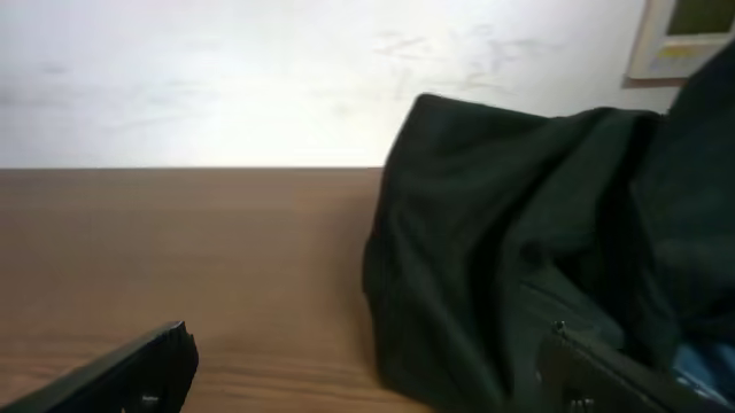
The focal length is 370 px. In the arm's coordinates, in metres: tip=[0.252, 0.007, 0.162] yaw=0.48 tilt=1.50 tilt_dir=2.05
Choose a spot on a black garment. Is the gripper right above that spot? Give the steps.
Black garment: at (555, 218)
Going straight down, the gripper lands: below the picture
Gap right in the picture ≈ 0.117 m
Gap up in the picture ≈ 0.133 m
Picture right, in the arm's axes = (cos(yaw), sin(yaw)) = (cos(0.48), sin(0.48)) = (0.887, 0.462)
Picture up, in the arm's axes = (-sin(yaw), cos(yaw)) = (-0.462, 0.887)
Move = gap right × picture right + gap up × picture up = 0.117 × (0.887, 0.462) + 0.133 × (-0.462, 0.887) = (0.042, 0.172) m
Target = tip + move = (0.252, 0.007) + (0.042, 0.172) = (0.294, 0.179) m
Length of the move = √(0.042² + 0.172²) = 0.177 m
Lined up (within 0.02 m)? 0.177 ≥ 0.02, so no
